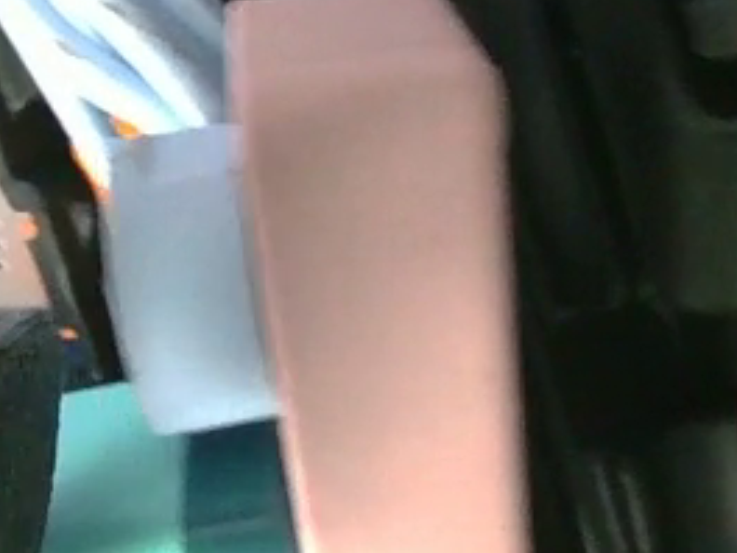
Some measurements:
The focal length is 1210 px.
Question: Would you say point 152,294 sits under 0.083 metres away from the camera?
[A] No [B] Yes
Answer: [A] No

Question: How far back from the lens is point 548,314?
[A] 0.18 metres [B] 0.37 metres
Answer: [A] 0.18 metres

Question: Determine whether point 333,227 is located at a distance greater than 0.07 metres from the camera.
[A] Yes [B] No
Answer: [A] Yes

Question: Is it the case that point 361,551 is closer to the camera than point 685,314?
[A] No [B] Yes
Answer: [B] Yes

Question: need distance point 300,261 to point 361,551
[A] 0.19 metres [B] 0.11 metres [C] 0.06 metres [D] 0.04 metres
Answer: [D] 0.04 metres

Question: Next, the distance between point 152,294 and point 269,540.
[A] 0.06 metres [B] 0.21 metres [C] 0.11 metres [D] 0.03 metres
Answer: [D] 0.03 metres

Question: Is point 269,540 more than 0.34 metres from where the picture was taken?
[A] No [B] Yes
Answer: [A] No

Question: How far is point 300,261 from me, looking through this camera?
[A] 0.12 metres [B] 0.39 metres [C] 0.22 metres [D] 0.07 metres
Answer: [A] 0.12 metres

